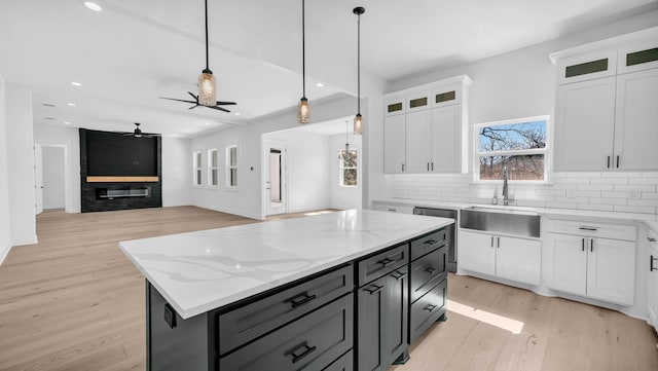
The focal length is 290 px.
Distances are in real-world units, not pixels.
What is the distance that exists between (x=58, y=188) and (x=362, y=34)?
12222 millimetres

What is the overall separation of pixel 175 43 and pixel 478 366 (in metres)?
4.29

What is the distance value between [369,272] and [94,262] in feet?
14.3

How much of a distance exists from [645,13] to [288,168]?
7706mm

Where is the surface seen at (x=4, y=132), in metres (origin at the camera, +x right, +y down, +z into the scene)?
(-5.11, -0.84, 4.57)

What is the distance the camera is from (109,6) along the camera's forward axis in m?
2.12

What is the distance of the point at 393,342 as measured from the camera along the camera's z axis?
5.92 feet

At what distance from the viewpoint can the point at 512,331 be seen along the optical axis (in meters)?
2.37

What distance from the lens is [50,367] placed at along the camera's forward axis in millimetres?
1904

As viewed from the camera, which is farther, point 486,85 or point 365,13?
point 486,85

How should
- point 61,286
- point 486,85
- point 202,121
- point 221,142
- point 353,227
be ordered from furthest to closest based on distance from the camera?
point 221,142 → point 202,121 → point 486,85 → point 61,286 → point 353,227

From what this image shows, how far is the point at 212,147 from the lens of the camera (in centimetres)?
1002

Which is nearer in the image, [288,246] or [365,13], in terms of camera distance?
[288,246]

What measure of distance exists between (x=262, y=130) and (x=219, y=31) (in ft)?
16.4

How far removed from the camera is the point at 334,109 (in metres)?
5.54

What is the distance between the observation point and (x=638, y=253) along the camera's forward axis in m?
2.55

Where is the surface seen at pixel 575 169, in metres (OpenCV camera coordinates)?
(2.55, -0.17, 3.00)

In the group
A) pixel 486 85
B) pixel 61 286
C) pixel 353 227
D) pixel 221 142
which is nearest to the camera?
pixel 353 227

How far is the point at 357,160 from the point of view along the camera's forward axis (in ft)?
30.7

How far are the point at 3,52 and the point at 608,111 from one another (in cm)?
688

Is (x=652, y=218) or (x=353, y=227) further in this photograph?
(x=652, y=218)

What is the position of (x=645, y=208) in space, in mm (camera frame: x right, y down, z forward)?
(3193, 228, 2930)

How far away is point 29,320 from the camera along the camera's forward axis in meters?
2.49
